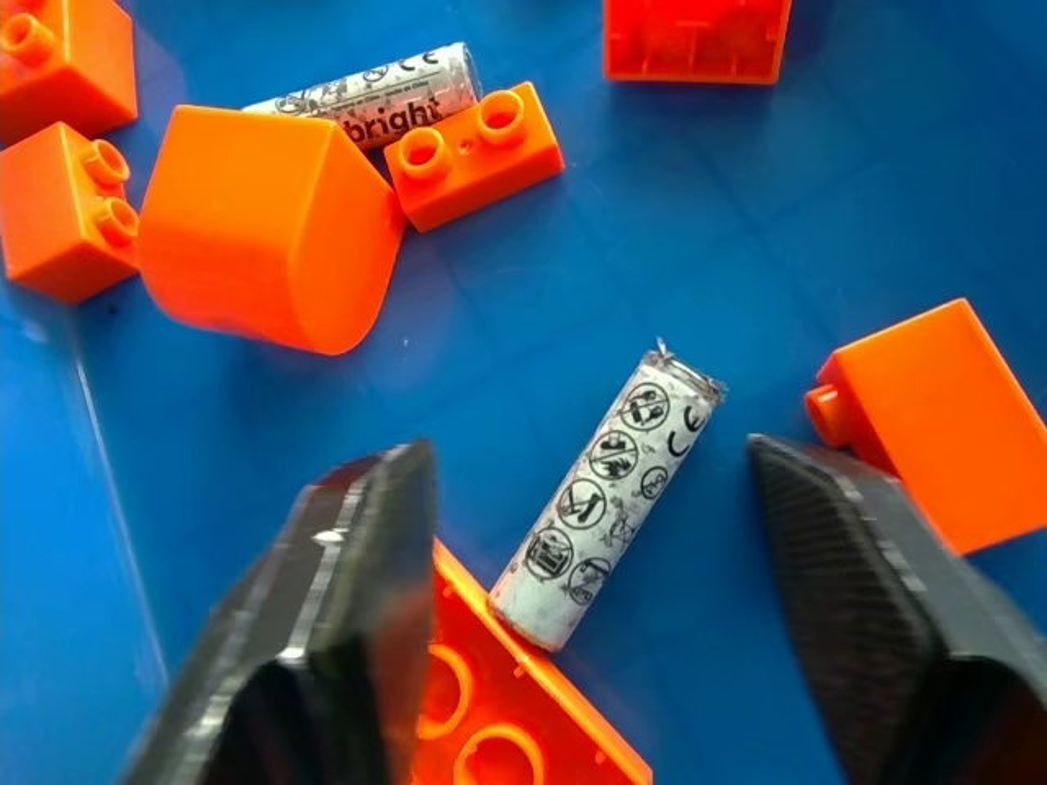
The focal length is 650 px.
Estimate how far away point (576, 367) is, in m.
0.11
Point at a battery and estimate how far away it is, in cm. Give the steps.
Pixel: (606, 501)
Endpoints: (518, 632), (691, 367)
Span in pixels = √((691 - 518)² + (632 - 367)²) = 316 px
True span ≈ 4.7 cm
Distance = focal length × true span / span in pixels = 650 × 4.7 / 316 = 9.7 cm
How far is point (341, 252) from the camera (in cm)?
10.8
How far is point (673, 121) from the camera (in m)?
0.12
